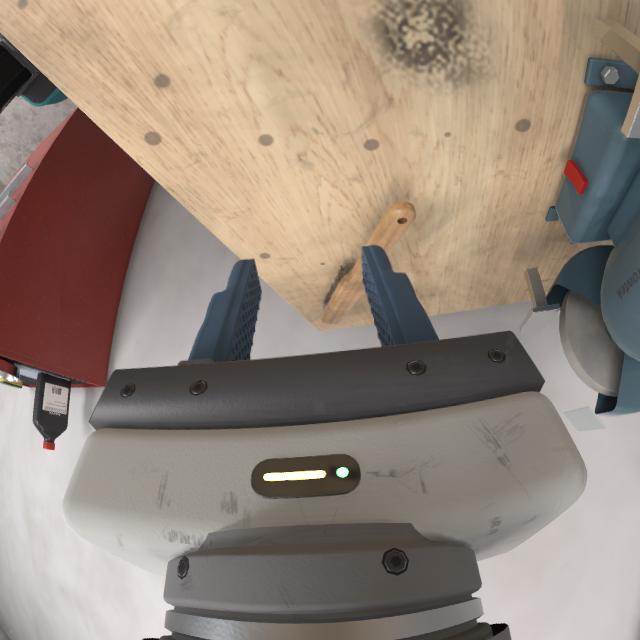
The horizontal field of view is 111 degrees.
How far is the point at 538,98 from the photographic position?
0.535 ft

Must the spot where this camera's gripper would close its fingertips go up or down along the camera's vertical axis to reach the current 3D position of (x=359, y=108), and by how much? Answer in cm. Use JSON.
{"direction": "up", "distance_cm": 11.9}

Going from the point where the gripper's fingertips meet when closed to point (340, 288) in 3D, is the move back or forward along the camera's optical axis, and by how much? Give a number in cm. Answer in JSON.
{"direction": "forward", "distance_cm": 21.5}

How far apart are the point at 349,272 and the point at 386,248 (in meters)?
0.075

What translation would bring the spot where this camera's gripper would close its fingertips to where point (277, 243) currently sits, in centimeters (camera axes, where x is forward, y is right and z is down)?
(18.5, -4.1, -5.7)

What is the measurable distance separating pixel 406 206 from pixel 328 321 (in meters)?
0.250

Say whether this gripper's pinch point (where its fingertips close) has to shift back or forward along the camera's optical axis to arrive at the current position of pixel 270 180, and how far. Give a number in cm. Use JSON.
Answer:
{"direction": "forward", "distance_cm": 9.6}

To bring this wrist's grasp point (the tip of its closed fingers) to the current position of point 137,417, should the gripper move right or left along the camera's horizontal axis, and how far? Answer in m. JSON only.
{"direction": "left", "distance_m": 0.037}

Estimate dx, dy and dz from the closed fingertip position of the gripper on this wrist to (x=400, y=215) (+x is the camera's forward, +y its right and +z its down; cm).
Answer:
(8.3, 6.8, -5.7)

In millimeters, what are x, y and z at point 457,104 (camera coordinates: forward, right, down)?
(183, 95, -150)

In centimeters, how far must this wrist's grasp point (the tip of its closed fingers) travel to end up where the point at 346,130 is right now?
12.4

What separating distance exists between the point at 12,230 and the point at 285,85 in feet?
2.909

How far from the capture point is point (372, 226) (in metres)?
0.322

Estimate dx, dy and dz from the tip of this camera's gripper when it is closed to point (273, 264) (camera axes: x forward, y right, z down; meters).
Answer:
(0.225, -0.050, -0.041)

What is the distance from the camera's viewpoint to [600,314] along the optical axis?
266 mm

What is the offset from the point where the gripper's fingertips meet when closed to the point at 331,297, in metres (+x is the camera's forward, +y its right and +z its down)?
(0.254, 0.019, -0.003)

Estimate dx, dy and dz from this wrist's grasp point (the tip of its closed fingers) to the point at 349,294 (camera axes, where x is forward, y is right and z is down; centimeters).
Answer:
(22.5, 4.0, -0.5)

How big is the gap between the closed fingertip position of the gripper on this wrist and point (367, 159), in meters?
0.134

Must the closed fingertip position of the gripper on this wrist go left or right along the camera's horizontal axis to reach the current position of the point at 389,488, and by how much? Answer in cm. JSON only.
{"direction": "right", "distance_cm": 1.6}

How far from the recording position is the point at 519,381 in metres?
0.064
